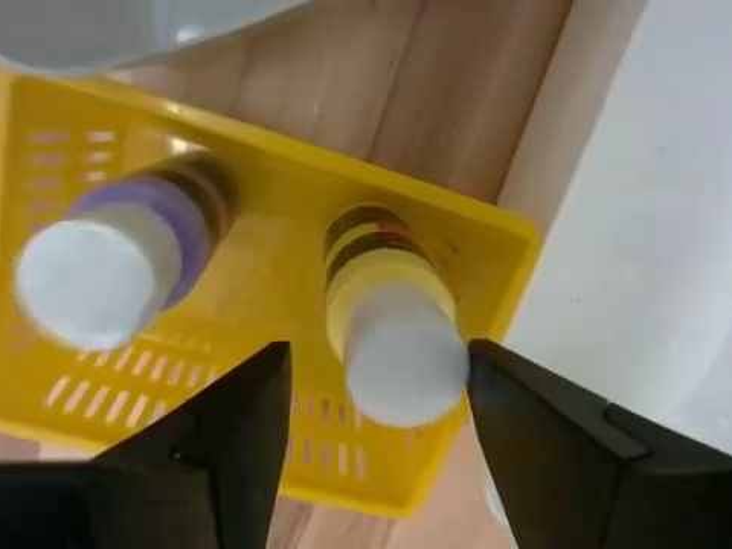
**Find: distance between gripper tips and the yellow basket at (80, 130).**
roughly 4.9 in

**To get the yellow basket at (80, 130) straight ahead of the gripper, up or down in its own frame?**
The gripper should go up.

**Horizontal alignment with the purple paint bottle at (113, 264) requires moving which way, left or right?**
Easy: left.

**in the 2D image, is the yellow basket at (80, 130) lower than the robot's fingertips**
No.

